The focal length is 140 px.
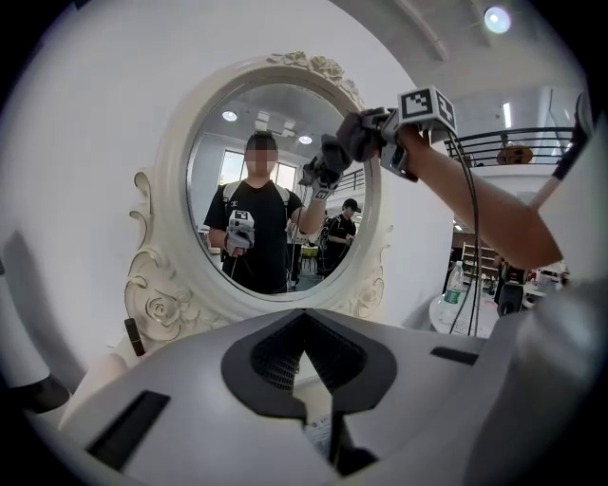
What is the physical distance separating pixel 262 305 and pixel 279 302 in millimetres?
47

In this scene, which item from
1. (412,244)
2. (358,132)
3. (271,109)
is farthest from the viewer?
(271,109)

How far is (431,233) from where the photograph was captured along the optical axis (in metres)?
0.660

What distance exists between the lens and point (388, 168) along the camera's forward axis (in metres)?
0.223

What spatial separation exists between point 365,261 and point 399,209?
240 mm

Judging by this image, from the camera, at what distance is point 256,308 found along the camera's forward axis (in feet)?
0.821

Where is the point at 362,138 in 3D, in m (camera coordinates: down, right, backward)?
(-0.226, 0.129, -0.261)

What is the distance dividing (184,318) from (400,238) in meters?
0.639

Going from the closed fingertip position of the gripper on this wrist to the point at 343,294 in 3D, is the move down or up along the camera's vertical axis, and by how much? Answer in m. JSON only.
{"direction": "down", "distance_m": 0.084}

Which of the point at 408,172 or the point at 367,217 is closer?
the point at 408,172

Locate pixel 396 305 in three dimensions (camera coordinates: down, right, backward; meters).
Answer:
(0.283, 0.411, -0.534)

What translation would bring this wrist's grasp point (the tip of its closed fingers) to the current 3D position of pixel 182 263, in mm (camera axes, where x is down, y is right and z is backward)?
(-18, -198, -76)

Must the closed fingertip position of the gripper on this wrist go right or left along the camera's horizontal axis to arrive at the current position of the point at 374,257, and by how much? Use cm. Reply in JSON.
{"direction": "right", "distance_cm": 19.9}

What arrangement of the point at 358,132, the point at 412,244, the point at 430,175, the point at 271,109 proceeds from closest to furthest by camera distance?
the point at 430,175 < the point at 358,132 < the point at 412,244 < the point at 271,109

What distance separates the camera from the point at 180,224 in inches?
7.06

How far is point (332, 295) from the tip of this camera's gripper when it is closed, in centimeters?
25.1

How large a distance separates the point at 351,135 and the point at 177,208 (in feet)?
1.199

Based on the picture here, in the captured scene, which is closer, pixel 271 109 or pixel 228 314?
pixel 228 314

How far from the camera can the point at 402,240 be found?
18.34 inches

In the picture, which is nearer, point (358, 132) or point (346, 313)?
point (358, 132)

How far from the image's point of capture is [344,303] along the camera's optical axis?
365mm

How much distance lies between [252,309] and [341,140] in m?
0.405

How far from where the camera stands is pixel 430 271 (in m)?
0.747

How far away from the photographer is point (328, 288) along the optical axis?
0.353 metres

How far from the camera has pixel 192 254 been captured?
193 millimetres

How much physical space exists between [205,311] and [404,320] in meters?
0.910

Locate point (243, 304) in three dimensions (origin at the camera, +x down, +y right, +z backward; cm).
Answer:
(11.6, -10.9, -23.8)
